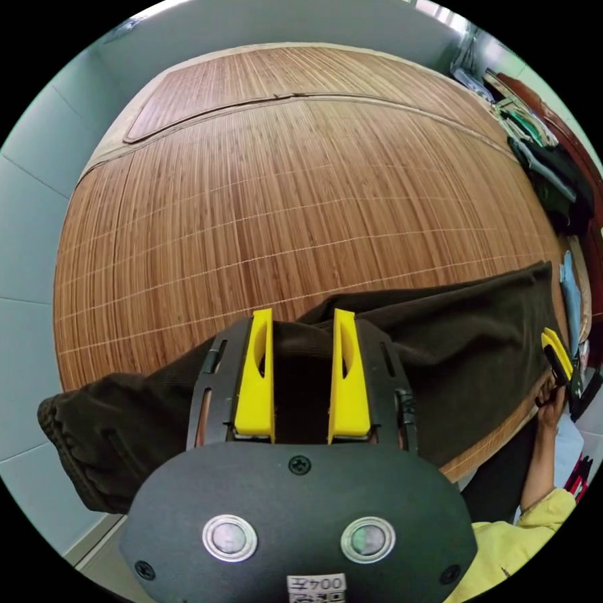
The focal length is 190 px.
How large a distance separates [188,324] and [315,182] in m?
0.258

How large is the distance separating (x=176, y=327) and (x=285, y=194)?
230 mm

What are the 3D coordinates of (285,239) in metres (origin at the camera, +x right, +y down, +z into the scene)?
(-0.020, -0.078, 0.235)

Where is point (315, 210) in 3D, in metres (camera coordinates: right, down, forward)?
(0.018, -0.122, 0.243)

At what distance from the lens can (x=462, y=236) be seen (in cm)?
25.3

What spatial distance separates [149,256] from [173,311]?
3.80 inches

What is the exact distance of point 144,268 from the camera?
0.722 feet

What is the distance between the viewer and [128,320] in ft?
0.683

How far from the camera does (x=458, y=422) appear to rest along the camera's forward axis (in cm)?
19.1

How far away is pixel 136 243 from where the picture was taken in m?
0.223

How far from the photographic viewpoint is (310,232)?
238 mm

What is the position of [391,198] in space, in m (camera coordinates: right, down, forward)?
(0.137, -0.160, 0.252)

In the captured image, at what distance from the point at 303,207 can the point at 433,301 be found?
0.205 meters

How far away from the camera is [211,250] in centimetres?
22.9

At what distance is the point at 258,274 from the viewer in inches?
8.98

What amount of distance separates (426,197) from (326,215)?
0.190 metres

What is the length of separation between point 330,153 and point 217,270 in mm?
251

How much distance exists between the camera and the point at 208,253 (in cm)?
22.9
